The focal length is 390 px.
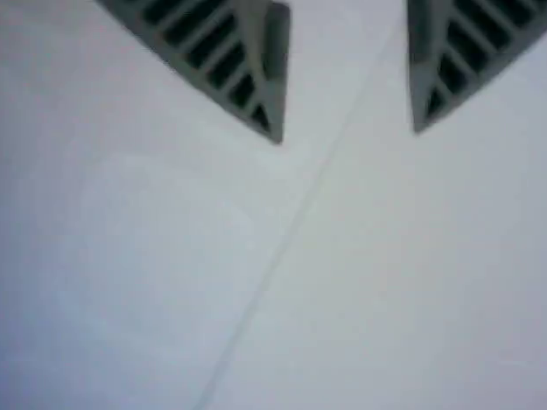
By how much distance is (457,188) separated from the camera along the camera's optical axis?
253mm

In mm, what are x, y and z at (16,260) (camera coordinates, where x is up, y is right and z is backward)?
(-36, -166, -257)

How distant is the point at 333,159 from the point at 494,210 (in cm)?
10.5

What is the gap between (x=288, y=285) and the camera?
0.815 ft

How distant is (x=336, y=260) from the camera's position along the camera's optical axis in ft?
0.820

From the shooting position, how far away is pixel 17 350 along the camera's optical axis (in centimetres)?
25.2

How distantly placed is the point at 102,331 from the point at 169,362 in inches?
1.85

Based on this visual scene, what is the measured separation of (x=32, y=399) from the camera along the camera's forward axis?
0.806 ft

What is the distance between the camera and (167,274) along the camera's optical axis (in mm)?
254

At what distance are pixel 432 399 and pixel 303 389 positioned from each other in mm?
75

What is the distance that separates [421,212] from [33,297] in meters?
0.255

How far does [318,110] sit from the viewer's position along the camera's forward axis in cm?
26.8

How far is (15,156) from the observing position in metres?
0.242

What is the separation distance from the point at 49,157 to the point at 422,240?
23.9cm

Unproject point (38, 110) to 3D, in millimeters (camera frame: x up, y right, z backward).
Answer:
(57, -141, -239)

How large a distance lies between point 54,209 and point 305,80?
185mm

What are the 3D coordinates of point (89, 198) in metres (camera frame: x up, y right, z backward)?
(0.005, -0.120, -0.260)

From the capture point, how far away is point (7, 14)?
214 millimetres
